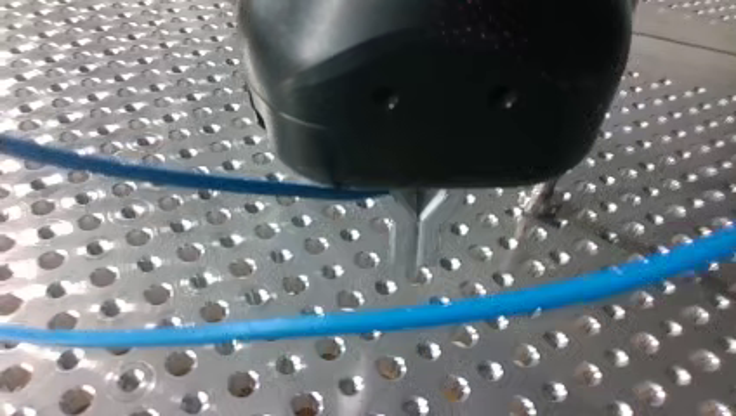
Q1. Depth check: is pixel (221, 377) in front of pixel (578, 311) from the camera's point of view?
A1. Yes.

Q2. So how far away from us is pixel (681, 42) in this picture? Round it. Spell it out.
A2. Thirty-seven centimetres.

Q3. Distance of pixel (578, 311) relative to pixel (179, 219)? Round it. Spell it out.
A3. Fifteen centimetres.

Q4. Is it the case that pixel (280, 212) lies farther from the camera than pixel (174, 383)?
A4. Yes.

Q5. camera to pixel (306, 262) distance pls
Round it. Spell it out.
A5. Nineteen centimetres.

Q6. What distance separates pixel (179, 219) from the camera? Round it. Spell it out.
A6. Twenty centimetres.

